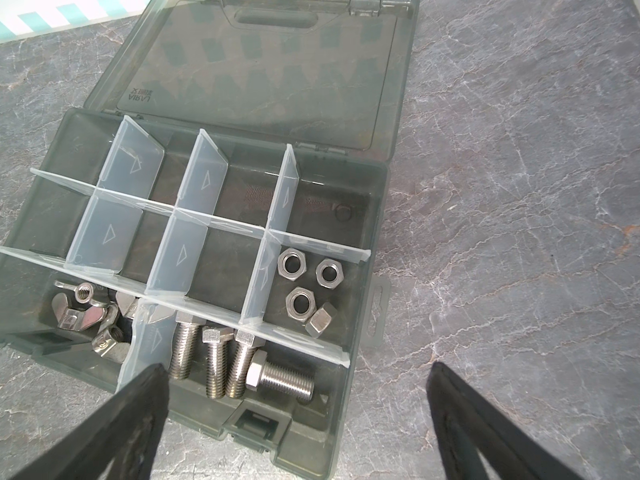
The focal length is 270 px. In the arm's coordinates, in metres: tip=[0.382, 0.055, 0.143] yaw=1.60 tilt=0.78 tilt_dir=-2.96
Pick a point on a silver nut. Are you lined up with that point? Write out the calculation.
Silver nut: pixel (292, 261)
Spot straight below the gripper: (312, 355)
Error right in the image ≈ -0.020 m
Error up in the image ≈ 0.065 m
Image right, in the arm's axes = (cos(yaw), sin(yaw)) = (cos(1.60), sin(1.60)) = (-0.029, 1.000)
Image up, in the arm's axes = (-sin(yaw), cos(yaw)) = (-1.000, -0.029)
Move = error right × image right + error up × image up = -0.020 × (-0.029, 1.000) + 0.065 × (-1.000, -0.029) = (-0.064, -0.022) m
New position = tip + move = (0.382, 0.055) + (-0.064, -0.022) = (0.318, 0.033) m
Distance to move = √((-0.064)² + (-0.022)²) = 0.068 m
Lined up (within 0.02 m)? 0.068 ≥ 0.02, so no
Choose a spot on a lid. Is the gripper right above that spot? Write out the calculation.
Lid: pixel (276, 71)
Spot straight below the gripper: (312, 355)
Error right in the image ≈ -0.036 m
Error up in the image ≈ 0.255 m
Image right, in the arm's axes = (cos(yaw), sin(yaw)) = (cos(1.60), sin(1.60)) = (-0.029, 1.000)
Image up, in the arm's axes = (-sin(yaw), cos(yaw)) = (-1.000, -0.029)
Move = error right × image right + error up × image up = -0.036 × (-0.029, 1.000) + 0.255 × (-1.000, -0.029) = (-0.254, -0.043) m
New position = tip + move = (0.382, 0.055) + (-0.254, -0.043) = (0.128, 0.012) m
Distance to move = √((-0.254)² + (-0.043)²) = 0.258 m
Lined up (within 0.02 m)? 0.258 ≥ 0.02, so no
